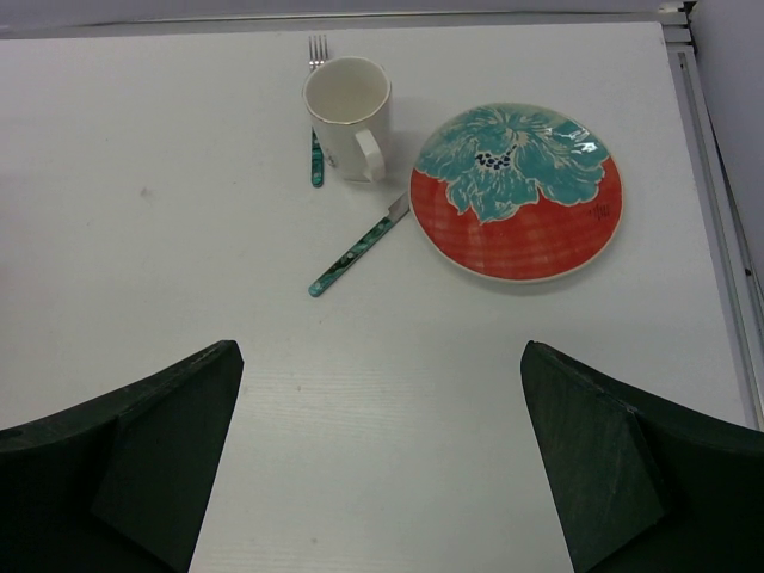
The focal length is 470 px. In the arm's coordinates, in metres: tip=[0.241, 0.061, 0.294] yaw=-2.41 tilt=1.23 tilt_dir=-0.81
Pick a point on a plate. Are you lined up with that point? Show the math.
Plate: pixel (518, 193)
Going straight down, the gripper lands at: (409, 428)
Gap right in the picture ≈ 0.121 m
Gap up in the picture ≈ 0.232 m
Picture right, in the arm's axes = (cos(yaw), sin(yaw)) = (cos(-2.41), sin(-2.41)) = (-0.744, -0.668)
Picture up, in the arm's axes = (-sin(yaw), cos(yaw)) = (0.668, -0.744)
Move = gap right * picture right + gap up * picture up = 0.121 * (-0.744, -0.668) + 0.232 * (0.668, -0.744) = (0.065, -0.253) m
Goal = tip + move = (0.241, 0.061) + (0.065, -0.253) = (0.306, -0.192) m
Length of the move = sqrt(0.065^2 + (-0.253)^2) = 0.261 m
Lined up (within 0.02 m)? 0.261 >= 0.02, so no
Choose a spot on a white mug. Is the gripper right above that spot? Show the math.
White mug: pixel (346, 94)
Going straight down, the gripper lands at: (409, 428)
Gap right in the picture ≈ -0.051 m
Gap up in the picture ≈ 0.312 m
Picture right, in the arm's axes = (cos(yaw), sin(yaw)) = (cos(-2.41), sin(-2.41)) = (-0.744, -0.668)
Picture up, in the arm's axes = (-sin(yaw), cos(yaw)) = (0.668, -0.744)
Move = gap right * picture right + gap up * picture up = -0.051 * (-0.744, -0.668) + 0.312 * (0.668, -0.744) = (0.246, -0.198) m
Goal = tip + move = (0.241, 0.061) + (0.246, -0.198) = (0.487, -0.137) m
Length of the move = sqrt(0.246^2 + (-0.198)^2) = 0.316 m
Lined up (within 0.02 m)? 0.316 >= 0.02, so no
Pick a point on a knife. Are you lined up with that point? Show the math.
Knife: pixel (399, 208)
Going straight down, the gripper lands at: (409, 428)
Gap right in the picture ≈ -0.005 m
Gap up in the picture ≈ 0.226 m
Picture right, in the arm's axes = (cos(yaw), sin(yaw)) = (cos(-2.41), sin(-2.41)) = (-0.744, -0.668)
Picture up, in the arm's axes = (-sin(yaw), cos(yaw)) = (0.668, -0.744)
Move = gap right * picture right + gap up * picture up = -0.005 * (-0.744, -0.668) + 0.226 * (0.668, -0.744) = (0.155, -0.165) m
Goal = tip + move = (0.241, 0.061) + (0.155, -0.165) = (0.396, -0.104) m
Length of the move = sqrt(0.155^2 + (-0.165)^2) = 0.226 m
Lined up (within 0.02 m)? 0.226 >= 0.02, so no
